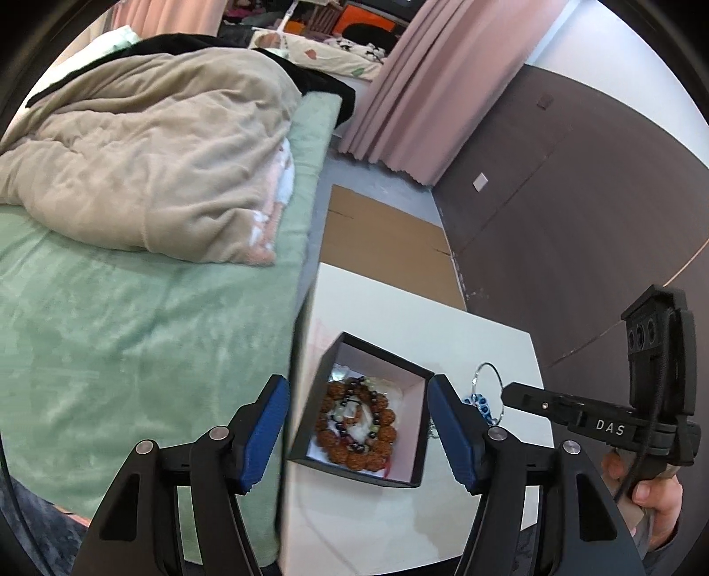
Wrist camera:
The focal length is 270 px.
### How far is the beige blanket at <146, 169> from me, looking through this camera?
22.2 cm

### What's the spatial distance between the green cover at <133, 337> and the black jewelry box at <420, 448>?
29.2 cm

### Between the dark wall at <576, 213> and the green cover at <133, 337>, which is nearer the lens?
the green cover

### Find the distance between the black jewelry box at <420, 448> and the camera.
21.3 cm

